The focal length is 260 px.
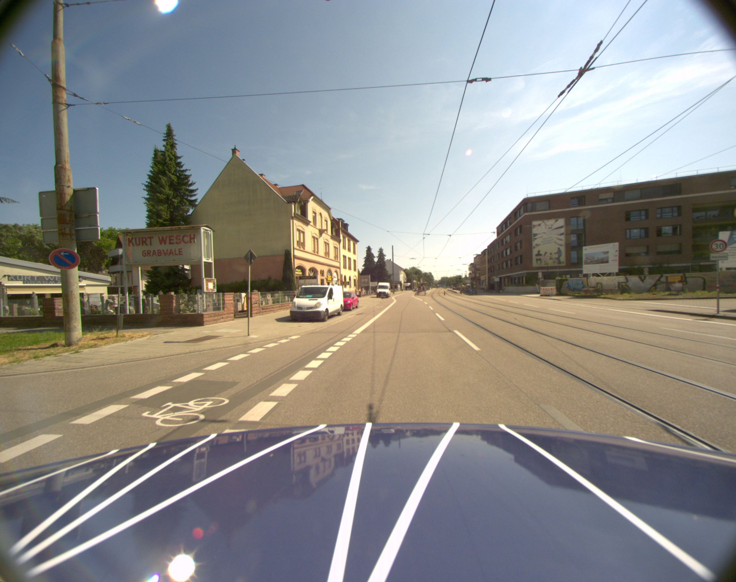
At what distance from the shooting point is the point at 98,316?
12171 millimetres

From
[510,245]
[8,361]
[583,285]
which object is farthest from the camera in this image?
[510,245]

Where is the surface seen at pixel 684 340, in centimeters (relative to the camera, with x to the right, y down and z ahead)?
(857, 128, 703)

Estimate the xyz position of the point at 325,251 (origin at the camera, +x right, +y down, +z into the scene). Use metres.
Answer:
(-6.06, -5.85, 35.96)

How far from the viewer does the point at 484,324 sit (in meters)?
10.6

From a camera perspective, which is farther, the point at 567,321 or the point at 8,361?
the point at 567,321

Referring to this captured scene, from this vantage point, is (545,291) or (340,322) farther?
(545,291)

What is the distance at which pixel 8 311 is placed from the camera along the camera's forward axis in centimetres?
1419

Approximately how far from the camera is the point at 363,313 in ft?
61.3

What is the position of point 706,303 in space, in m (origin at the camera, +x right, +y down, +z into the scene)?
(21.85, 0.62, 16.75)

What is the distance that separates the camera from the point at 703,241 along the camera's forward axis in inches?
1556

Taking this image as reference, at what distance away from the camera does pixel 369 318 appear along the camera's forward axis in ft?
50.6

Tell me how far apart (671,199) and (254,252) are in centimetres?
6165

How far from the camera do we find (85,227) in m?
7.34

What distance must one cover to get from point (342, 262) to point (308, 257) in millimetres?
13379

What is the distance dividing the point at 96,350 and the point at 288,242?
20.2m

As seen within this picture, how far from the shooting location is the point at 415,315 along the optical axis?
49.7ft

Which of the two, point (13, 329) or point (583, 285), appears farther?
point (583, 285)

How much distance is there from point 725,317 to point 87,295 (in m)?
37.1

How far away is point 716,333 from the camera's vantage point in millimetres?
7984

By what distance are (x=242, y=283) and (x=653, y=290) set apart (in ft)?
132

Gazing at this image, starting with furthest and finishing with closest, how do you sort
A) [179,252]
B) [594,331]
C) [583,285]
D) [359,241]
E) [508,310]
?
[359,241], [583,285], [508,310], [179,252], [594,331]

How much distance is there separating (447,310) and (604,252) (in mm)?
22470
